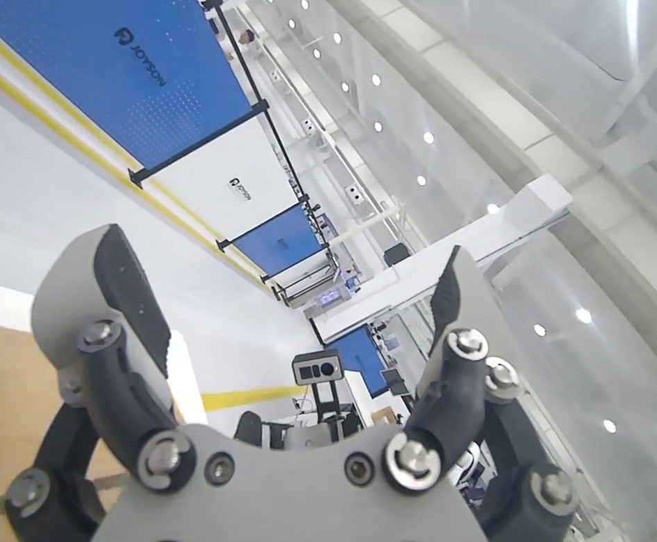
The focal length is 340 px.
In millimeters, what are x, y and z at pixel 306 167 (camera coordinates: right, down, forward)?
(-430, -2145, 6747)

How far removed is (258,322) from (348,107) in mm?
5571

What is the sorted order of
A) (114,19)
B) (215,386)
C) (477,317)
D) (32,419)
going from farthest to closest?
(215,386)
(114,19)
(32,419)
(477,317)

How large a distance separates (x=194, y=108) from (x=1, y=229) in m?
1.43

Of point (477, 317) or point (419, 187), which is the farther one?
point (419, 187)

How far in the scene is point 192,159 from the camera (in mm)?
2461

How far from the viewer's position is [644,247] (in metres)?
4.34

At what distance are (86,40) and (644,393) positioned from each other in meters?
7.58

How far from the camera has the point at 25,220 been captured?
1.21m

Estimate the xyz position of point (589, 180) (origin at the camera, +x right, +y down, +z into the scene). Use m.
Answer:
(3.546, -1.229, 4.645)

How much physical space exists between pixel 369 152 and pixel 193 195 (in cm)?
521.1

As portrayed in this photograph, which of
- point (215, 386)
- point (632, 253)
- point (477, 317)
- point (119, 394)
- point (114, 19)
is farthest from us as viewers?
point (632, 253)

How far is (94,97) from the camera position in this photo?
1709 millimetres

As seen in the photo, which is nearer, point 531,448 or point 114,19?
point 531,448

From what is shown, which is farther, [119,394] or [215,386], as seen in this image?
[215,386]

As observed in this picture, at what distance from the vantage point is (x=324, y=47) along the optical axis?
6792 millimetres

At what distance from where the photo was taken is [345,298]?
6177 mm

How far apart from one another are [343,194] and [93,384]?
7133mm

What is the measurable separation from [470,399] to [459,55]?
21.763ft

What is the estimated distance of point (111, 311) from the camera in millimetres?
78

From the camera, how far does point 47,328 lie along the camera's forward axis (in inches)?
2.86

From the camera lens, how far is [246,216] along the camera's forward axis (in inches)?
134.64

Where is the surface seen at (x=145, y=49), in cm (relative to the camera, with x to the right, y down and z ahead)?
(-102.4, -124.6, 162.5)
